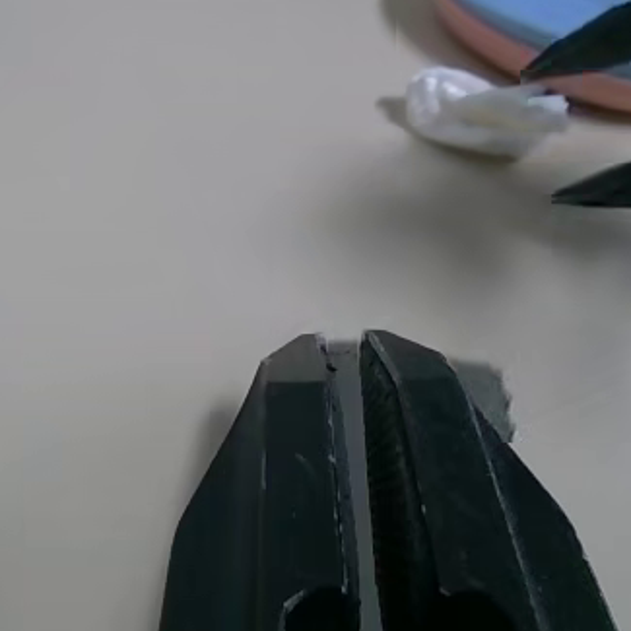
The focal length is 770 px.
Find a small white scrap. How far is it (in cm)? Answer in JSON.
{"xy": [455, 107], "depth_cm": 32.7}
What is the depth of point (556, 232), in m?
0.297
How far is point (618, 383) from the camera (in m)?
0.241
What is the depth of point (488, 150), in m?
0.334
